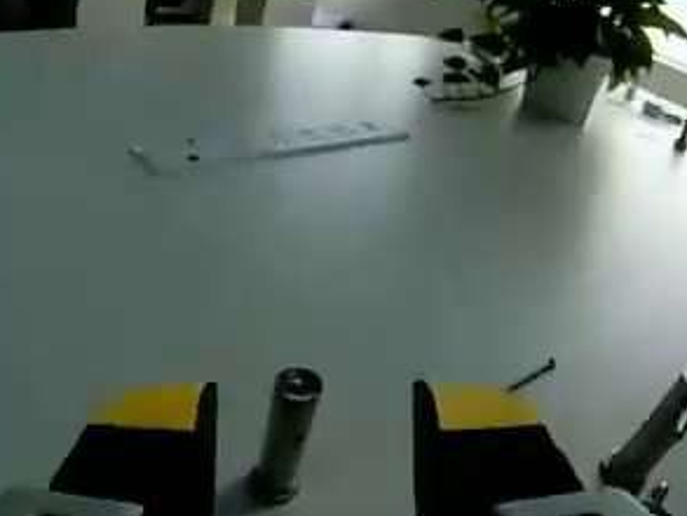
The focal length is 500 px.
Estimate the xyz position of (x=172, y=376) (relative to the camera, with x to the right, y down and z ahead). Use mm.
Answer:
(-73, 54, 206)

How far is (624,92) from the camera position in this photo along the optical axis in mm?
1310

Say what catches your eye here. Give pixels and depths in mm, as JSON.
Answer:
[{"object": "bare metal pin", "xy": [284, 430], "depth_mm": 142}]

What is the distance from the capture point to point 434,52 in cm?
112.7

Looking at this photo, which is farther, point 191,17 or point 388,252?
point 191,17

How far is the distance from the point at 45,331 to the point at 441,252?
25.4 cm

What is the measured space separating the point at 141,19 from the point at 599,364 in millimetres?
2792

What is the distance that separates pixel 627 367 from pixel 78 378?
0.967 feet

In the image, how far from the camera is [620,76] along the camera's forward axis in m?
0.64

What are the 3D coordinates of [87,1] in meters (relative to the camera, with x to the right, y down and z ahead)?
(-1.361, -1.320, 2.117)

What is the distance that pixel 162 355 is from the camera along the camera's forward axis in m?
0.21

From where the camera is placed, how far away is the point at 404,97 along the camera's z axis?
0.69m

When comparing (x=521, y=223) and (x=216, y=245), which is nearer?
(x=216, y=245)

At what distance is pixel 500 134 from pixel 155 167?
1.470ft

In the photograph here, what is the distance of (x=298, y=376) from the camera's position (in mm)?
141

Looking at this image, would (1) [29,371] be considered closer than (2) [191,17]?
Yes

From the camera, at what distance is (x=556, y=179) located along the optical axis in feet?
1.71

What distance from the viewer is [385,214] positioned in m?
0.37
